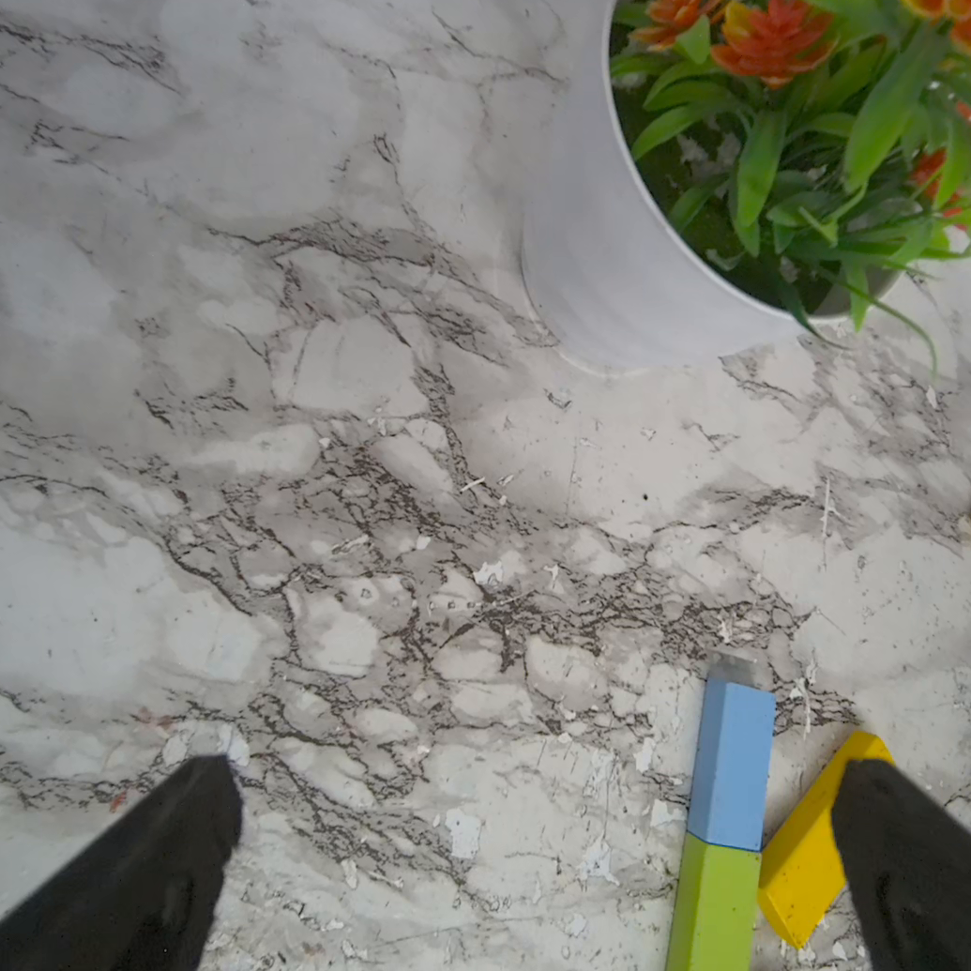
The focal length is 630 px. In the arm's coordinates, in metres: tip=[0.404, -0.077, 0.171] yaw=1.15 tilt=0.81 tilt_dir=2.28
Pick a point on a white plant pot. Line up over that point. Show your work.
White plant pot: at (631, 300)
Spot straight below the gripper: (359, 671)
Gap right in the image ≈ 0.069 m
Gap up in the image ≈ 0.115 m
Image right, in the arm's axes = (cos(yaw), sin(yaw)) = (cos(1.15), sin(1.15)) = (0.408, 0.913)
Image up, in the arm's axes = (-sin(yaw), cos(yaw)) = (-0.913, 0.408)
Move = gap right × image right + gap up × image up = 0.069 × (0.408, 0.913) + 0.115 × (-0.913, 0.408) = (-0.077, 0.110) m
Target = tip + move = (0.404, -0.077) + (-0.077, 0.110) = (0.327, 0.033) m
Distance to move = √((-0.077)² + 0.110²) = 0.134 m
Already lined up (within 0.02 m)? 0.134 ≥ 0.02, so no
